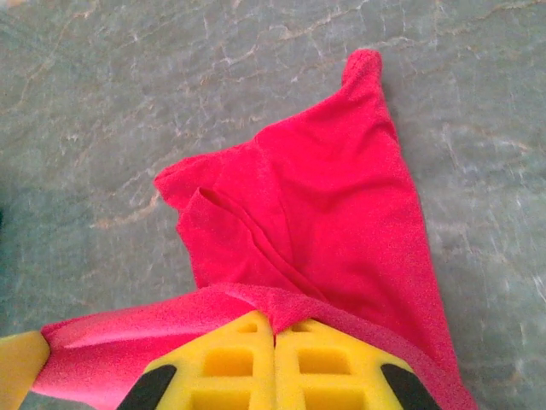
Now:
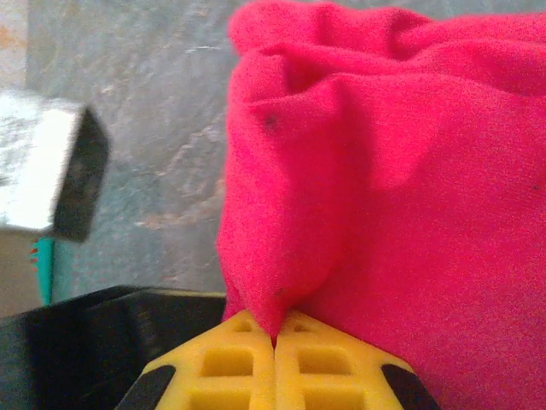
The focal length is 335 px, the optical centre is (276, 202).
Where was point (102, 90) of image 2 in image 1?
[68, 138]
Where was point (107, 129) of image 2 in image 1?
[70, 163]
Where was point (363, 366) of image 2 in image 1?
on the gripper
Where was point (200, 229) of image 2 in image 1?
[139, 225]
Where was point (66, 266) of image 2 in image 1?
[9, 266]
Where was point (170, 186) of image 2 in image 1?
[119, 201]
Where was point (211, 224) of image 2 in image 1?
[145, 221]
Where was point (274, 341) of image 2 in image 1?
on the gripper
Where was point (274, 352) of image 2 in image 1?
on the gripper
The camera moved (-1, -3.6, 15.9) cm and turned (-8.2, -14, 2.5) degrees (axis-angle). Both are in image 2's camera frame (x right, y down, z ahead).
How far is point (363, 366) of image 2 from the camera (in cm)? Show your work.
Match in image 1: it moves with the camera, so can't triangulate
Depth by eye: about 6.3 cm
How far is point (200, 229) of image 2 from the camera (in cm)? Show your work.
Match in image 1: (139, 225)
Lens distortion: small
With the camera's turn undone = (139, 225) rotated by (8.2, 14, -2.5) degrees = (228, 181)
Parallax in y = 181 - 229 = -48 px
Pixels from centre = 181 - 202 = -21 px
Depth = (focal length * move down - pixels from centre * move ahead) / parallax = (335 * (-3.6) - (-21) * 15.9) / (-48) = (-1206 - (-333.9)) / (-48) = -872.1 / (-48) = 18.2 cm
